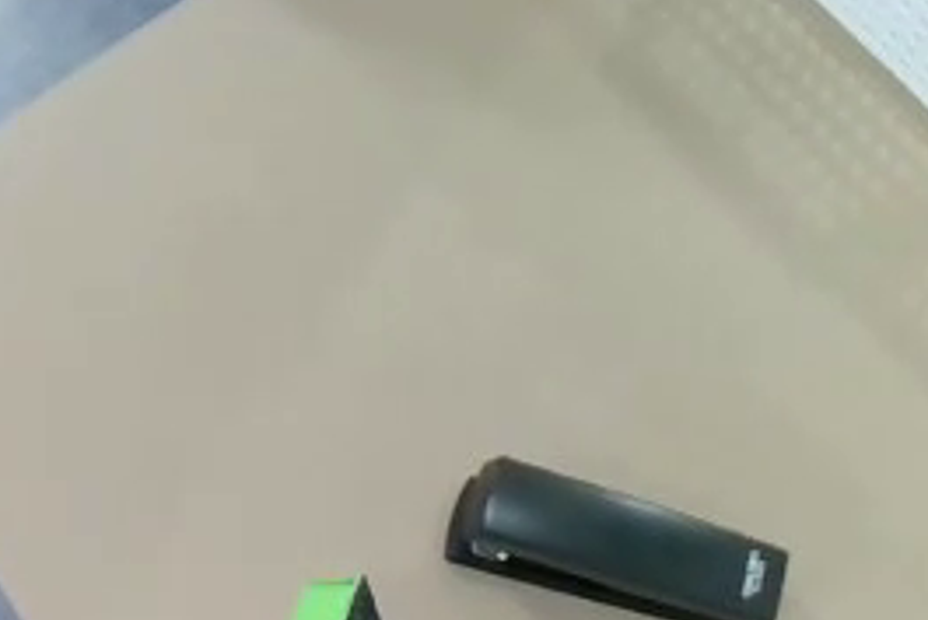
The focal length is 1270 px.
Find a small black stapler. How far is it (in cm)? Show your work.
Position in the image: (530, 523)
Edges: (455, 503), (780, 590)
Size in the image = sqrt((780 - 455)^2 + (590 - 503)^2) = 336 px
Actual size ≈ 11.6 cm
Distance from the camera = focal length * actual size / size in the image = 1270 * 11.6 / 336 = 43.8 cm
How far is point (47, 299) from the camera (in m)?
0.470
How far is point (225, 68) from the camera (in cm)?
52.3
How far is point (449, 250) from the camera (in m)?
0.503
